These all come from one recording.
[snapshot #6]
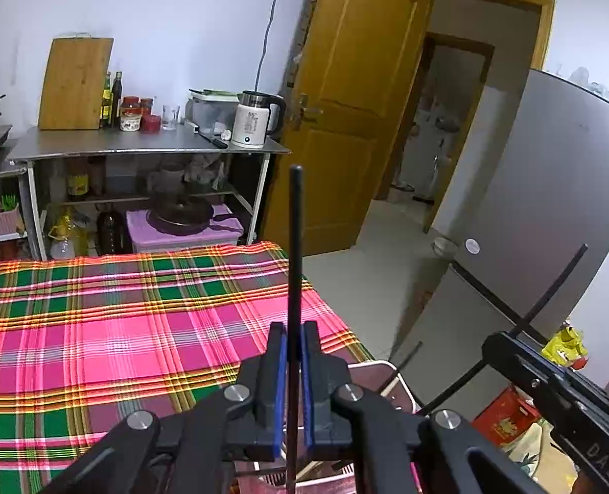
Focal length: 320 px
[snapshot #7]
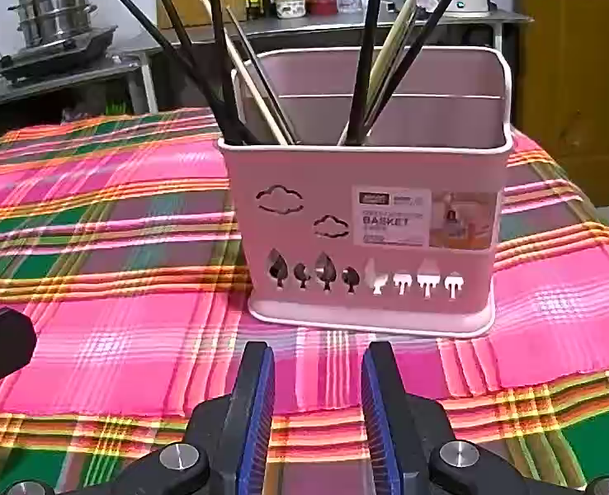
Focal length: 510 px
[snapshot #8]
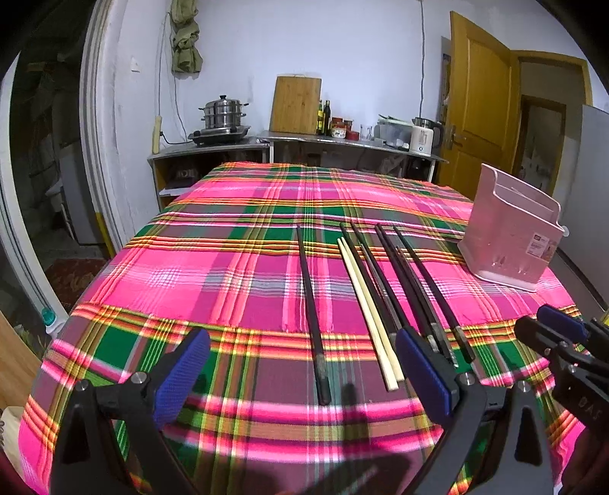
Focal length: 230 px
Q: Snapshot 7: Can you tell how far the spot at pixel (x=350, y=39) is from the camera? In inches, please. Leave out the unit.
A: 63.0
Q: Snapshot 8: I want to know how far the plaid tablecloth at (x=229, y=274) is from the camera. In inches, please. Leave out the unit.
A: 9.0
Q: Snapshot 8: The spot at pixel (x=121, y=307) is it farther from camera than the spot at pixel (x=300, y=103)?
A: No.
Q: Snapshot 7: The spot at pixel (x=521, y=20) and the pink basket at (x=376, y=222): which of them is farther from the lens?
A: spot at pixel (x=521, y=20)
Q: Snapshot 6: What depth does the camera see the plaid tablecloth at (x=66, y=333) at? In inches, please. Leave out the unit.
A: 13.2
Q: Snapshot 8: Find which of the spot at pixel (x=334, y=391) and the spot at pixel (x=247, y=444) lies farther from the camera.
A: spot at pixel (x=334, y=391)
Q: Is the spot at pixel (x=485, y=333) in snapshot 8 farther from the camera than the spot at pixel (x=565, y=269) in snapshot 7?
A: No.
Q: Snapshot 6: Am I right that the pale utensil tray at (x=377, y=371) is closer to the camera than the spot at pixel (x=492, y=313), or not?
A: Yes.
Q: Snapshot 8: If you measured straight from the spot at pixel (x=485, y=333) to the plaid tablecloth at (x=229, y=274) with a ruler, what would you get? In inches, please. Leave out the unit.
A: 10.6
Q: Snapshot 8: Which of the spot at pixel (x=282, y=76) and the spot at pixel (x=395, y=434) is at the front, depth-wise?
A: spot at pixel (x=395, y=434)
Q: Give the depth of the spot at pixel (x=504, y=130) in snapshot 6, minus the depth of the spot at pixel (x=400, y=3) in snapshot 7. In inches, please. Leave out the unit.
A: 27.5
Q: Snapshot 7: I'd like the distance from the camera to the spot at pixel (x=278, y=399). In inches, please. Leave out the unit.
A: 9.6
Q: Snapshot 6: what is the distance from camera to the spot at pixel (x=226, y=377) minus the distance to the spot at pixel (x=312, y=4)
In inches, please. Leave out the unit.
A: -40.1
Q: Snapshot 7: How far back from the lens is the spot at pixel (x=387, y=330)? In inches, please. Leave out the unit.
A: 11.0
